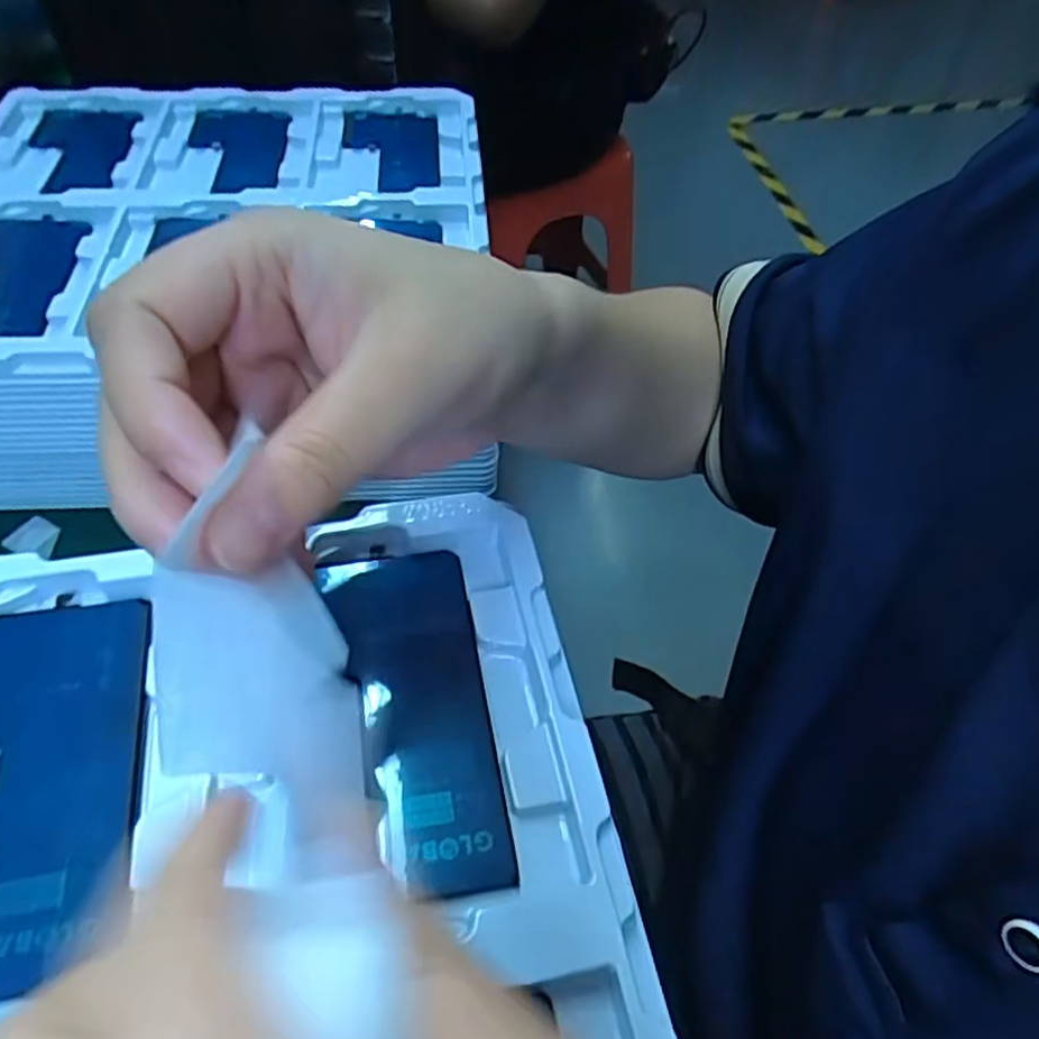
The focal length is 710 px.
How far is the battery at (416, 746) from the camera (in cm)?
22.1
